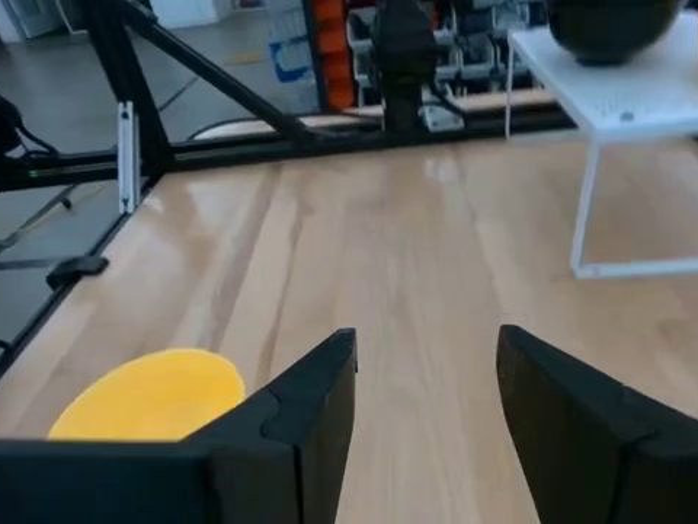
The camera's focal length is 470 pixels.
1. distance the spot at pixel column 461, row 376 and the spot at pixel column 415, row 203
Measure in metres. Tell me briefly.
My estimate is 0.256m.
2. Along the viewing direction, how far away is the spot at pixel column 620, row 176? Measure in metres. Tell me briefly.
The depth is 0.523m.
3. What distance separates the spot at pixel column 569, row 48 from the camera? Measure in metres. Tell me briefly.
About 0.416m.
4. Depth-wise, the spot at pixel column 461, row 376 or the spot at pixel column 691, row 34: which comes first? Tell me briefly.
That would be the spot at pixel column 461, row 376.
5. From where the camera sits, does the spot at pixel column 415, row 203 lie nearer than the spot at pixel column 612, row 259? True or false?
False.
6. Roughly how far is the spot at pixel column 691, row 34 from the spot at pixel column 620, row 176 in the actual scene? Measure in metres. Tell me briefly.
~0.155m
7. From the camera, how far is the spot at pixel column 333, row 401? Measure in metres. Tell me briefly.
The depth is 0.077m.
